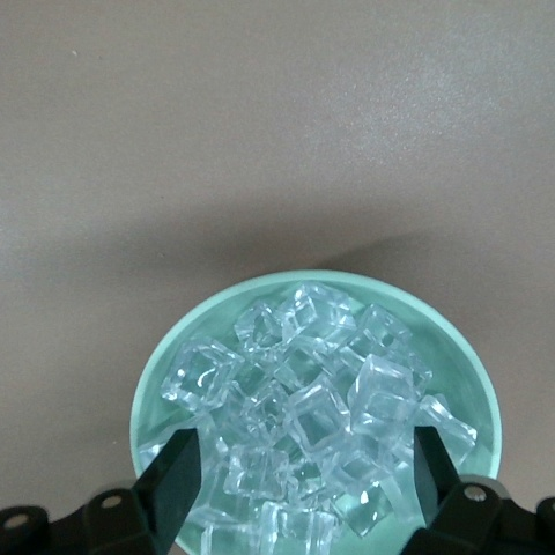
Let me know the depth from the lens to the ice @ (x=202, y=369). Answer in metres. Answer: Approx. 0.174m.
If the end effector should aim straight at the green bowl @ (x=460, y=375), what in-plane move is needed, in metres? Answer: Right by 0.058m / up by 0.022m.
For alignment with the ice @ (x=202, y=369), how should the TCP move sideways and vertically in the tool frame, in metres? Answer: Left by 0.041m / up by 0.023m.
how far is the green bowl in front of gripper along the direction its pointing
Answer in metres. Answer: Approx. 0.008m.
